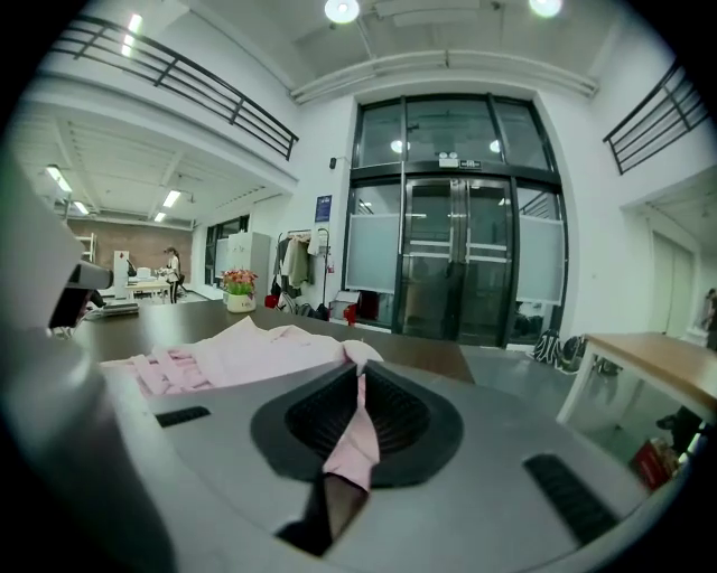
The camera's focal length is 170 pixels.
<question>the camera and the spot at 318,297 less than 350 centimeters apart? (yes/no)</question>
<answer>yes</answer>
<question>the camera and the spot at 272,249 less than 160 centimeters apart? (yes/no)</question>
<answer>no</answer>
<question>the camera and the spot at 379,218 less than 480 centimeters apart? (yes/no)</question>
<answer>yes</answer>
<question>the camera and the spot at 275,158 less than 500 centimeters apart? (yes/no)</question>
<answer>yes</answer>
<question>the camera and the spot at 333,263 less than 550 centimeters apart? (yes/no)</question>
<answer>yes</answer>
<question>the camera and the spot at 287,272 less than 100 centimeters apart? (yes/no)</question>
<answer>no</answer>
